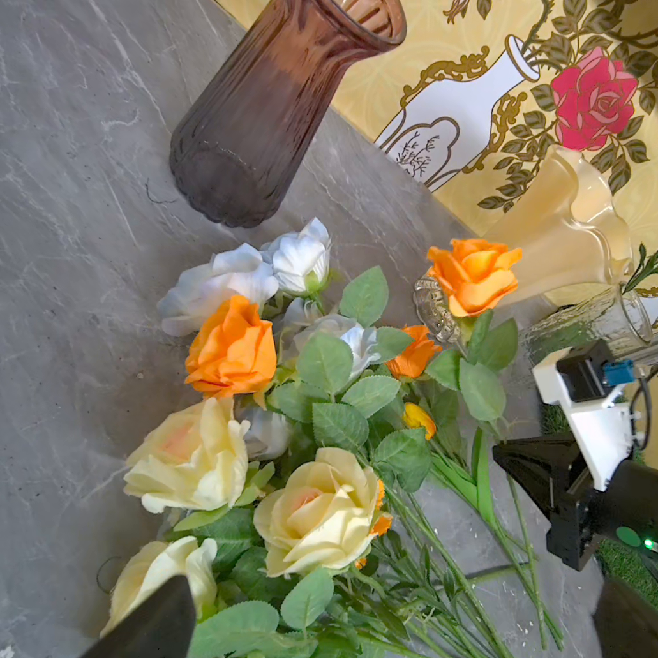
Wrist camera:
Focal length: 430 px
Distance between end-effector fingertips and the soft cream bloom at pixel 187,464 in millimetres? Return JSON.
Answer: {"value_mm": 183}
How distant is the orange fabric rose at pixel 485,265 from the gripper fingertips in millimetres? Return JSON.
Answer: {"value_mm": 253}
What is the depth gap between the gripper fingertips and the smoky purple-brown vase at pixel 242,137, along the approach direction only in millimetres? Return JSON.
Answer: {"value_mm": 309}
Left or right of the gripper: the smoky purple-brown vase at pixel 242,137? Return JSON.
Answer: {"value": "left"}
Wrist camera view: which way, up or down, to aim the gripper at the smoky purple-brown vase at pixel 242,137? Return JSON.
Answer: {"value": "up"}
